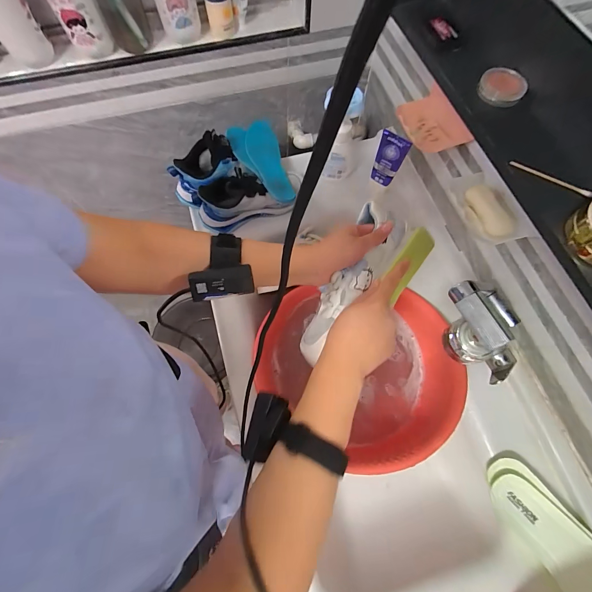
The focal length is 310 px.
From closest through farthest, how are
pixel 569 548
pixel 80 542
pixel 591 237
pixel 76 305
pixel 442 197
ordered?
1. pixel 80 542
2. pixel 76 305
3. pixel 591 237
4. pixel 569 548
5. pixel 442 197

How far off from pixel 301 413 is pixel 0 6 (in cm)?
80.2

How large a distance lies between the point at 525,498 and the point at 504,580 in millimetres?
114

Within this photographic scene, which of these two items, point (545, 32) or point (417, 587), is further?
point (417, 587)

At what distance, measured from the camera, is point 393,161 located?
62.9 centimetres

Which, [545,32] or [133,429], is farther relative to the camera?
[545,32]

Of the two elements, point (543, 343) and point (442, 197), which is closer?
point (543, 343)

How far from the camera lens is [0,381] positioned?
0.589 feet

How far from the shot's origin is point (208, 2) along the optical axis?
59.0cm

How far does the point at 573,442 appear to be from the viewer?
0.49 metres

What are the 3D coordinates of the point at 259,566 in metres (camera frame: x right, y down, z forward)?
(-0.028, 0.208, 0.238)

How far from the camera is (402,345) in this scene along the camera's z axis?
63.3 centimetres

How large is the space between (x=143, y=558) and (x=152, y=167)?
862mm

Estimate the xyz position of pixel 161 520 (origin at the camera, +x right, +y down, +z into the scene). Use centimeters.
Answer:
(-10.2, 16.9, 23.4)

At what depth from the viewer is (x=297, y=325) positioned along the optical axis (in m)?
0.63

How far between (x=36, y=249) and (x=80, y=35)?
0.59 m

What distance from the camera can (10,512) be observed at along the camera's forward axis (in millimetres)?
157

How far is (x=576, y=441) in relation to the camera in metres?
0.48

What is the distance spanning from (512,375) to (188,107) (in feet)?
2.86

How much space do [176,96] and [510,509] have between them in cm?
100.5

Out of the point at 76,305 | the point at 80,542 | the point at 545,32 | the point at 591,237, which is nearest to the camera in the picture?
the point at 80,542

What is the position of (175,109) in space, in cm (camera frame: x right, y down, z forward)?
(-27.7, -42.8, 71.0)

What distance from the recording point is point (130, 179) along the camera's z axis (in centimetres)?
83.6
